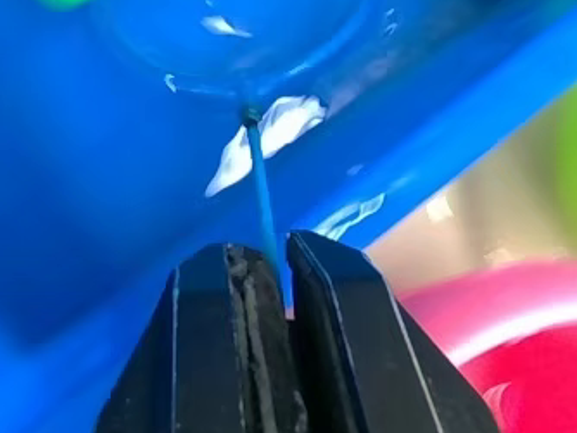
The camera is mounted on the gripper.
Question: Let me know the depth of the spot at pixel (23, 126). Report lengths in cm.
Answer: Depth: 15.4 centimeters.

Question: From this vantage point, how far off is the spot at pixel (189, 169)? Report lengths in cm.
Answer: Depth: 16.3 centimeters.

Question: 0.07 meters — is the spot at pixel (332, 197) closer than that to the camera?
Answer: no

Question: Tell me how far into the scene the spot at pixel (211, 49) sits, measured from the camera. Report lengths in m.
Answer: The depth is 0.165 meters.

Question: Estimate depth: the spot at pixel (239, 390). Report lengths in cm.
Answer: 6.1 centimeters.

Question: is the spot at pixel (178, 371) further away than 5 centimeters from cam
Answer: yes

